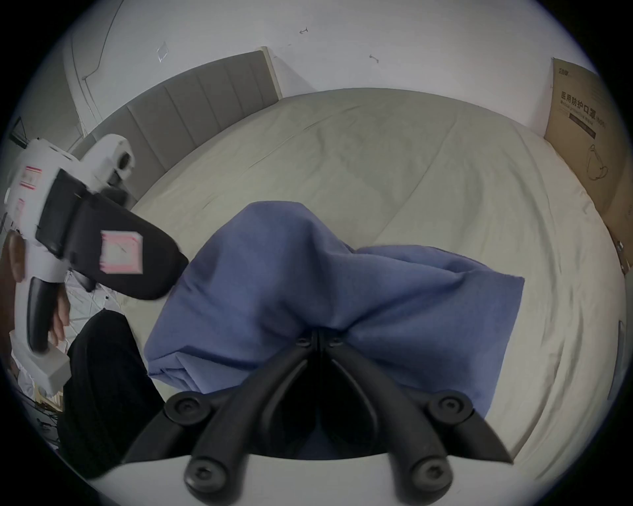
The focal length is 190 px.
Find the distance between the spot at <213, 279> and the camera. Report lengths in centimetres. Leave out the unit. 12.2
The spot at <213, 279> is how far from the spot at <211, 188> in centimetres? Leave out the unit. 25.4
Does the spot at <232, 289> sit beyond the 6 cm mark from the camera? yes
